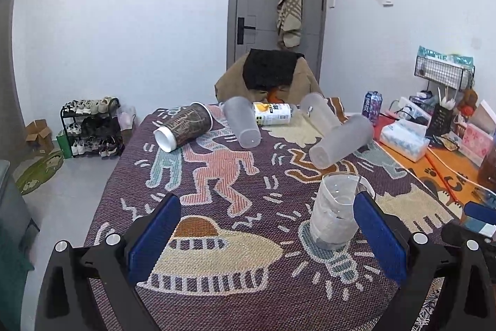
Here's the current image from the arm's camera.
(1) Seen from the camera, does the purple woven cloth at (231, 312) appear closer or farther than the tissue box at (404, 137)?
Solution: closer
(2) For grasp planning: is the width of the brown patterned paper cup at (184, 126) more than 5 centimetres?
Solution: Yes.
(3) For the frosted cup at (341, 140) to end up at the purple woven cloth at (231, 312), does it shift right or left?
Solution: left
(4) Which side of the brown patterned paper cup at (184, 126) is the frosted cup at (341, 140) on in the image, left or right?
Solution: right
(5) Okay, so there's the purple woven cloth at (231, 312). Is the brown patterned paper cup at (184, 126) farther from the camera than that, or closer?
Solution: farther
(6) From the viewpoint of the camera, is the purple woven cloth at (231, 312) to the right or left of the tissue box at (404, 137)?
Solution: left
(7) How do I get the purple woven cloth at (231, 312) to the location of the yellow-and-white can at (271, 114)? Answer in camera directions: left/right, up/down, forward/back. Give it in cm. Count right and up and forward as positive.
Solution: 5.6, 25.9, 42.9
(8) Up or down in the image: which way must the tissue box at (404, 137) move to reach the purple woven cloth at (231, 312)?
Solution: down
